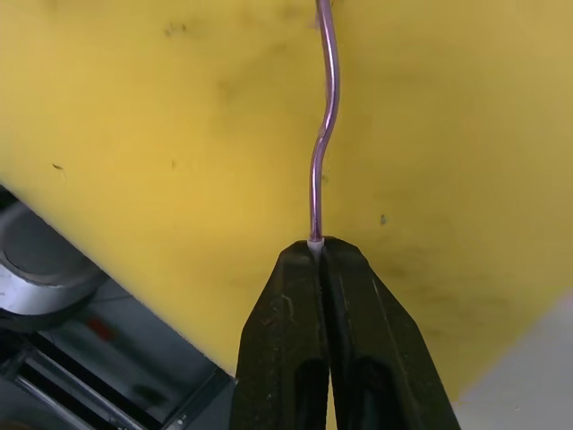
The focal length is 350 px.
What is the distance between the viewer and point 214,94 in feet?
0.350

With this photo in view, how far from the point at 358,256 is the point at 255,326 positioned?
31 mm

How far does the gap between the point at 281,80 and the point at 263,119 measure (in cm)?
1.3

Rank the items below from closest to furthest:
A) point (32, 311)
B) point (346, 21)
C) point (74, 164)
1. point (346, 21)
2. point (74, 164)
3. point (32, 311)

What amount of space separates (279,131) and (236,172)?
19mm

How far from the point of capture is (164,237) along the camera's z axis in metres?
0.119

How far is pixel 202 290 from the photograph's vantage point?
122 millimetres

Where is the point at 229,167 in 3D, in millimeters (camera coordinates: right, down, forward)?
(-18, -14, 111)

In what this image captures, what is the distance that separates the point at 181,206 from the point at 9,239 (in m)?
0.221

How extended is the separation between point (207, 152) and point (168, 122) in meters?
0.016

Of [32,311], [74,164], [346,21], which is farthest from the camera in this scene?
[32,311]

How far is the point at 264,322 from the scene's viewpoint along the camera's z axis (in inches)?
2.59

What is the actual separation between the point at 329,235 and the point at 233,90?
0.176 ft

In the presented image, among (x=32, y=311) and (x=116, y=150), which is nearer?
(x=116, y=150)

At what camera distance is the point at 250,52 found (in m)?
0.103

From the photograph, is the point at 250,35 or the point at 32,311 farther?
the point at 32,311

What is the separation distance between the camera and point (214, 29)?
10.3 centimetres

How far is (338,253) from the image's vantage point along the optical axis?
0.278 feet

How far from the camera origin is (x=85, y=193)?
0.389ft

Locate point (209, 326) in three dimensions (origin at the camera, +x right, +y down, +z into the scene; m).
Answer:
(-0.028, 0.041, 0.125)

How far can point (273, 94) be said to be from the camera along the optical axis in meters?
0.104

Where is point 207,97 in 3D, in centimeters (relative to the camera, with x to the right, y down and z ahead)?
(-2.5, -3.6, 10.7)

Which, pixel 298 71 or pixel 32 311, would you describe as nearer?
pixel 298 71
